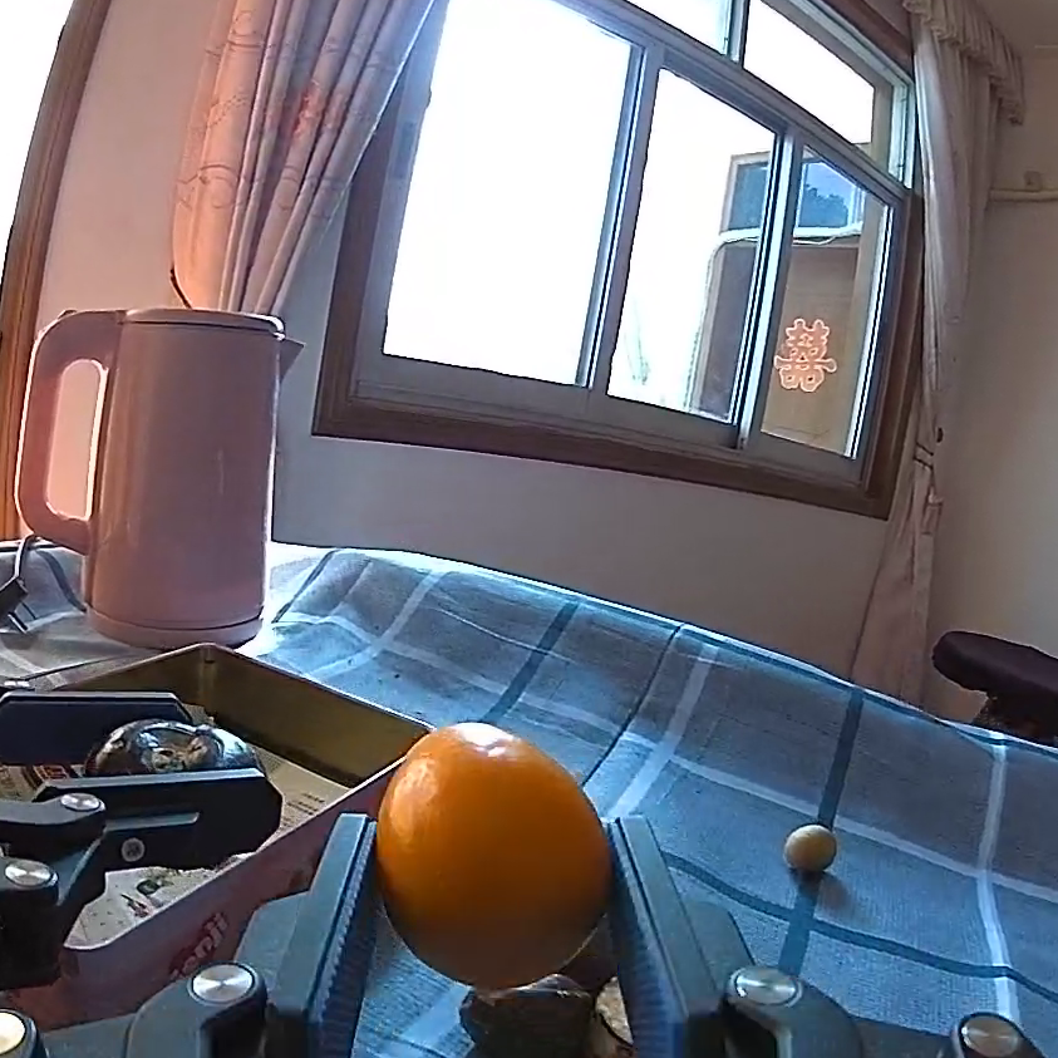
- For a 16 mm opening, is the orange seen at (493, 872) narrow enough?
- No.
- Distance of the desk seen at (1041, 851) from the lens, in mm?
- 356 mm.
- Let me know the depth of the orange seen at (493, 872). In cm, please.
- 9.9 cm.
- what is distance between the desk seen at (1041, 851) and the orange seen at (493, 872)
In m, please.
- 0.427 m.
